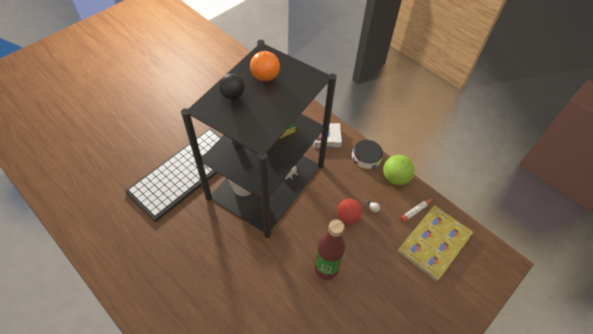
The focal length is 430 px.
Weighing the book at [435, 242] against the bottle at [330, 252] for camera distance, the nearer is the bottle.
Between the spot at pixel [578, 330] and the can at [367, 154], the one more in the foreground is the can at [367, 154].
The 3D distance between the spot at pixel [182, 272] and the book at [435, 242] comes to twenty-five inches.
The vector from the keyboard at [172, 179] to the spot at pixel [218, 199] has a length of five inches.
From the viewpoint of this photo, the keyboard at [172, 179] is forty-six inches away.
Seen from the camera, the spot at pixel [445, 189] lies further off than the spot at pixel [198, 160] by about forty-four inches.
